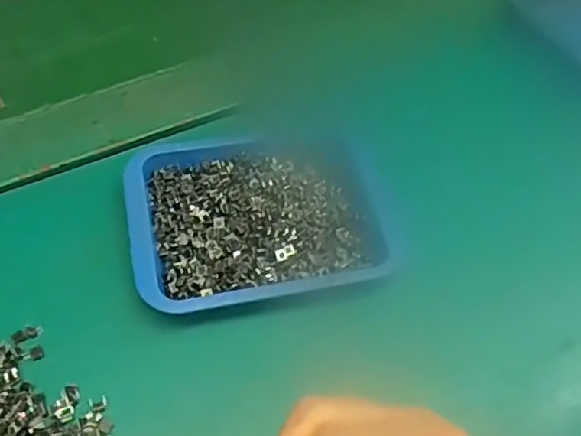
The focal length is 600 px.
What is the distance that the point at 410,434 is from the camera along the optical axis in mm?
207

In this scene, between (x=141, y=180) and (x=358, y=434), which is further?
(x=141, y=180)

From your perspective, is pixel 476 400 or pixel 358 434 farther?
pixel 476 400

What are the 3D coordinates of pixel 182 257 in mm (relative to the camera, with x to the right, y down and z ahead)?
(-64, 23, 348)

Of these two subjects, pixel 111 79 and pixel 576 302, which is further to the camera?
pixel 111 79

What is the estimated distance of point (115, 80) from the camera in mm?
444

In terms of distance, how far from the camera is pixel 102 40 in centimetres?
46.6

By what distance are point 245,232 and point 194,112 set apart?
110mm

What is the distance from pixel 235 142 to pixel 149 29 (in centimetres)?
15.1

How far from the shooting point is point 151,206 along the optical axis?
1.199 feet

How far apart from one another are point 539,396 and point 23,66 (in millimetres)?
415

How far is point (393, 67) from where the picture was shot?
18.62 inches

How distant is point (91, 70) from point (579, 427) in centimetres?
39.8

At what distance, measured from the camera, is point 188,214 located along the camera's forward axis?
1.183 ft

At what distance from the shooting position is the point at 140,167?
0.369 m

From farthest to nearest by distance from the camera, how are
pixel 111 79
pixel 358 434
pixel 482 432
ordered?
1. pixel 111 79
2. pixel 482 432
3. pixel 358 434

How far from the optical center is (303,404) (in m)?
0.222

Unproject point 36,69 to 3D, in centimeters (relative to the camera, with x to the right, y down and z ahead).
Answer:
(-19.3, -11.3, 44.3)

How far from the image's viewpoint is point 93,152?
15.41 inches

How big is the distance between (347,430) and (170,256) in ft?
0.572

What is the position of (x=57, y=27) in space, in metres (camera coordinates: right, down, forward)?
(-0.187, -0.153, 0.468)

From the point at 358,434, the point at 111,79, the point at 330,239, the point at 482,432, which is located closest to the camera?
the point at 358,434

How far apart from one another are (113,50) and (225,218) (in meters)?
0.195
